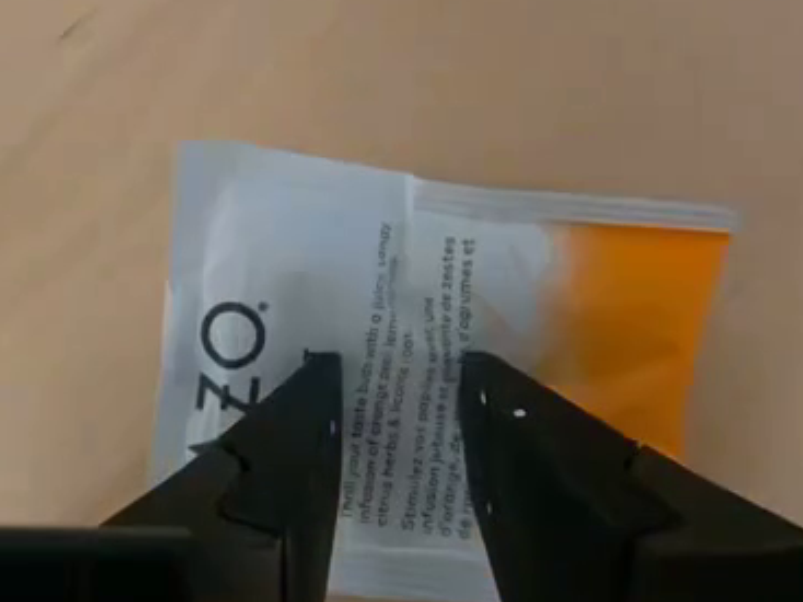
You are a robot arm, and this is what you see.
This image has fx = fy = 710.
Checking alignment with the packet seen at [263, 276]: does the arm go left or right? -> left
Using the camera on the wrist, should the hand be nudged up or down to point right at the packet seen at [263, 276]? -> up
